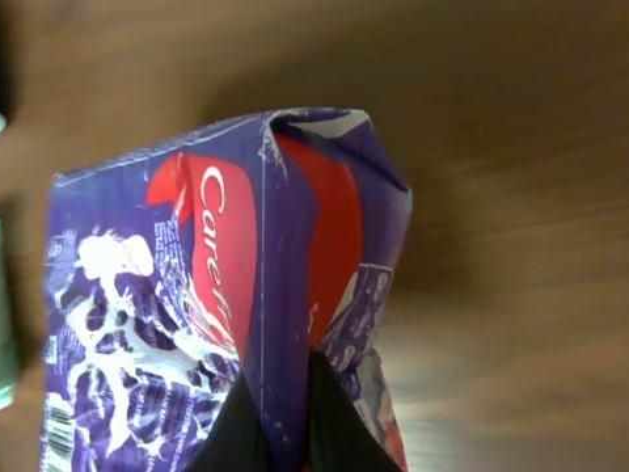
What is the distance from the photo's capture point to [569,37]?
19.1 cm

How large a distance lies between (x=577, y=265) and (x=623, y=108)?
0.223 feet

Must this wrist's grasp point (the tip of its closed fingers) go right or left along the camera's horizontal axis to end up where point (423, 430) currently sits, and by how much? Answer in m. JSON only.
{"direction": "right", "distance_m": 0.059}

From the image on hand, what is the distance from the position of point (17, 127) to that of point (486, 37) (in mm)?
269

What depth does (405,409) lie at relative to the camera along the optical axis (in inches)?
8.04

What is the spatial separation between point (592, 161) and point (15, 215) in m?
0.312

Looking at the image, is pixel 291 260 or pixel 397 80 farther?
pixel 397 80

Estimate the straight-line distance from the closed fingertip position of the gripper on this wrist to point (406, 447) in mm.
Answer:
137

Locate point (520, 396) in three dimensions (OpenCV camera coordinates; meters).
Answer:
(0.090, 0.071, 0.195)

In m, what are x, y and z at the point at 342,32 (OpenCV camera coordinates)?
(0.013, -0.100, 0.209)

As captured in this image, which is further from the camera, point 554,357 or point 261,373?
point 554,357

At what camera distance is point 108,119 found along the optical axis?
23.6 centimetres

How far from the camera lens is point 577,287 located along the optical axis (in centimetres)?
19.1

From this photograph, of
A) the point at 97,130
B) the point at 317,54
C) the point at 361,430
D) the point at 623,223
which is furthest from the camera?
the point at 97,130

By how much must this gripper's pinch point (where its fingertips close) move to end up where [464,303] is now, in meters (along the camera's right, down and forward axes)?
(0.076, -0.004, 0.105)

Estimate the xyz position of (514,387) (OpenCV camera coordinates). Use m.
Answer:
(0.088, 0.067, 0.195)

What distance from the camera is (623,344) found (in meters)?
0.188

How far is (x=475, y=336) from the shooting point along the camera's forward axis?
0.651ft

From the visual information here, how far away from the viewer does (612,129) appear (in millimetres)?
188

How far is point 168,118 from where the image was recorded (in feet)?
0.749

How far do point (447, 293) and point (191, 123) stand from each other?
0.156 metres

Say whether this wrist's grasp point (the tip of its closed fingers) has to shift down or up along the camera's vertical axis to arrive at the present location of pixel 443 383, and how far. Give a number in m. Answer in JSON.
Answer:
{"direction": "down", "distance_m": 0.033}

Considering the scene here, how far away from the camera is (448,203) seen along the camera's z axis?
0.658 feet

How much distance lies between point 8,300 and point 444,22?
293 mm

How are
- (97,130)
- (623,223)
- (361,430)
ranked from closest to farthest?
1. (361,430)
2. (623,223)
3. (97,130)

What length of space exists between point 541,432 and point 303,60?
0.203 meters

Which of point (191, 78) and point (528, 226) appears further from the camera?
point (191, 78)
